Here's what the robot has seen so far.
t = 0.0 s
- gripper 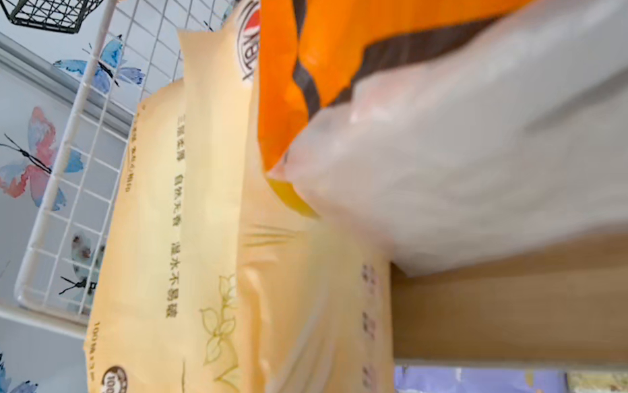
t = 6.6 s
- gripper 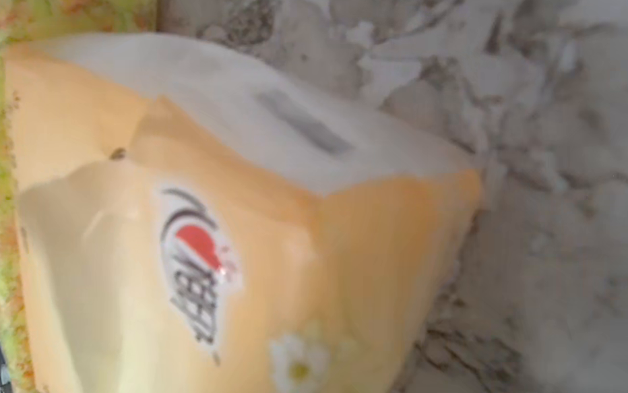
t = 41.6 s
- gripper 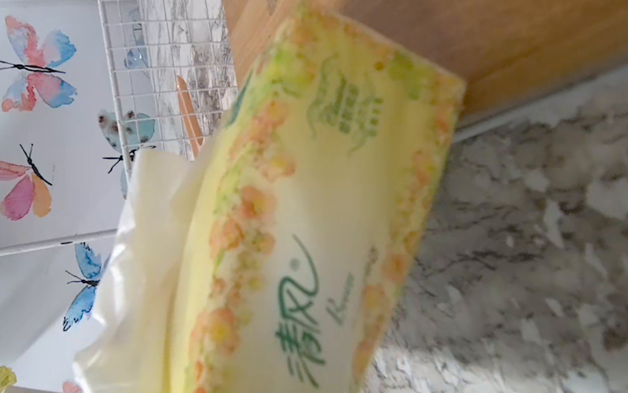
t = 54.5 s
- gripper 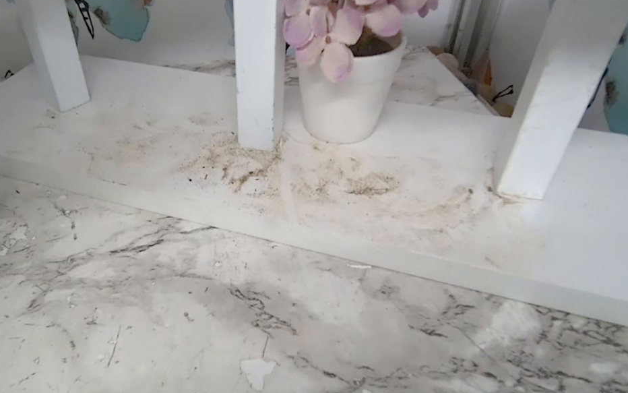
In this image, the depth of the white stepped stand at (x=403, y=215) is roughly 26 centimeters.
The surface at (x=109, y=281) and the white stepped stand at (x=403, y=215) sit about 16 centimeters from each other.
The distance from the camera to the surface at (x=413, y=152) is 31 centimeters.
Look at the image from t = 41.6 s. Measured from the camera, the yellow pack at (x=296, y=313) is 8 centimeters away.
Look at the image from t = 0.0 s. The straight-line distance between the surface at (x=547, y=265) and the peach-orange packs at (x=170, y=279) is 10 centimeters.
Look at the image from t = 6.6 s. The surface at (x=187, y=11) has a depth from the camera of 12 centimeters.
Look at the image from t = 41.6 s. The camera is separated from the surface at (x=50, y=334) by 64 centimeters.
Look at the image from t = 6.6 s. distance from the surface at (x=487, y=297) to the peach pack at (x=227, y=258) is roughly 5 centimeters
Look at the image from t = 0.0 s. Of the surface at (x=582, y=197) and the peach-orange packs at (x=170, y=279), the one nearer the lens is the surface at (x=582, y=197).
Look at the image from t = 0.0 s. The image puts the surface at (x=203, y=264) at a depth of 12 centimeters.
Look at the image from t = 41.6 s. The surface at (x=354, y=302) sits 8 centimeters from the camera.
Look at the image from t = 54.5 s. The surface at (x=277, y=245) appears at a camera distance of 26 centimeters.
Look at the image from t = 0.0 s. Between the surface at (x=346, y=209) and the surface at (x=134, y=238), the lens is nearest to the surface at (x=346, y=209).
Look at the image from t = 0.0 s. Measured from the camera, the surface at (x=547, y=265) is 11 centimeters away.
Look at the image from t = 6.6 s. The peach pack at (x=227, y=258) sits 6 centimeters from the camera.
